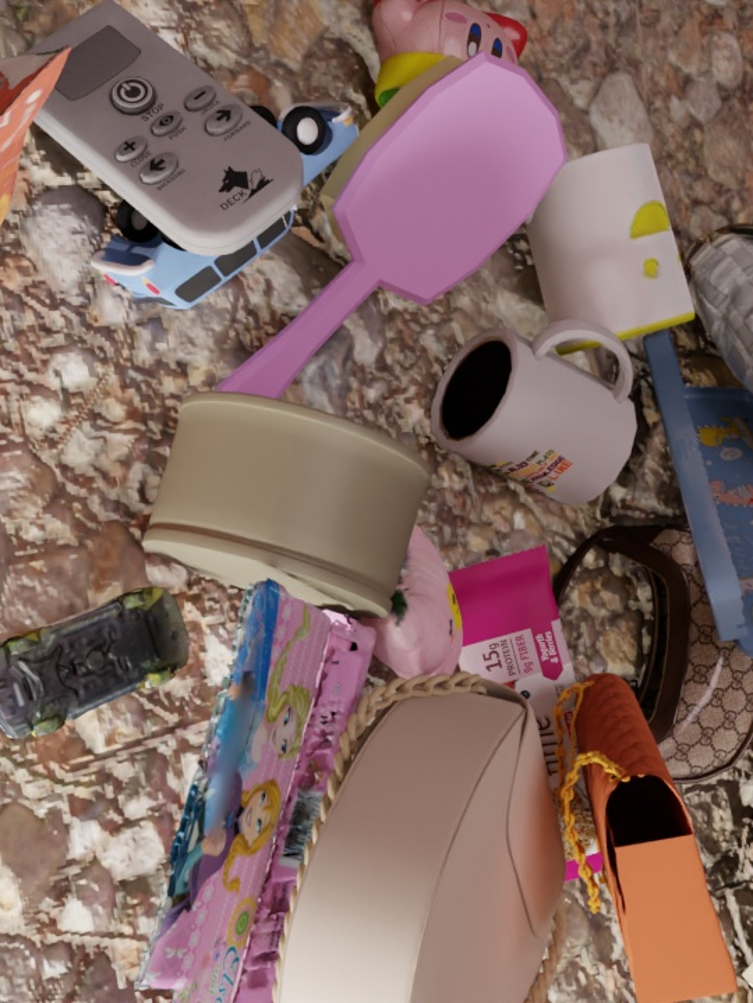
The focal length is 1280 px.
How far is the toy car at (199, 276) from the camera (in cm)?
65.2
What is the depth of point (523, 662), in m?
0.732
